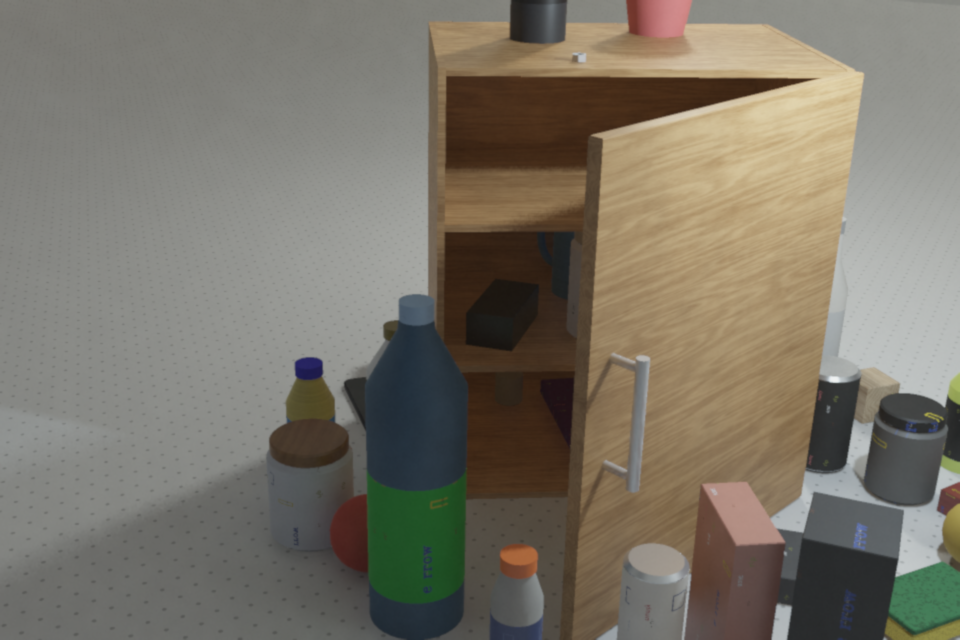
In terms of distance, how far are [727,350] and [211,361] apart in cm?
78.0

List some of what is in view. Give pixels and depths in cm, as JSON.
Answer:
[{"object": "jar", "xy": [906, 449], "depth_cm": 124.0}]

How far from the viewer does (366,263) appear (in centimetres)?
193.9

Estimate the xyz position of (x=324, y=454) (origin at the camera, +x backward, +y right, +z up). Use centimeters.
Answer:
(-112.7, -15.1, -13.0)

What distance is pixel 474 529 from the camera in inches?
47.64

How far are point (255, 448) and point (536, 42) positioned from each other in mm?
564

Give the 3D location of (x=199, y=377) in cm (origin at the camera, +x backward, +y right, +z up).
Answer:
(-152.8, -36.9, -7.6)

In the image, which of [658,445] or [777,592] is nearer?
[777,592]

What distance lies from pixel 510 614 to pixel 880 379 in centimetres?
71.9

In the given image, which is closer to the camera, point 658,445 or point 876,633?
point 876,633

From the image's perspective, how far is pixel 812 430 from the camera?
1312 millimetres

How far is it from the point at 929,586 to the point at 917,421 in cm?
20.3

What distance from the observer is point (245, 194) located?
228.5 centimetres

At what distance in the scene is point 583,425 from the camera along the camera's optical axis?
936mm

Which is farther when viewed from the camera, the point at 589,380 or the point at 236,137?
the point at 236,137

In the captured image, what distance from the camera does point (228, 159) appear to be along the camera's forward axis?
2.520 metres

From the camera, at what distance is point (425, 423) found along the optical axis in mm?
959

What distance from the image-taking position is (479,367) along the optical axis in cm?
120.3
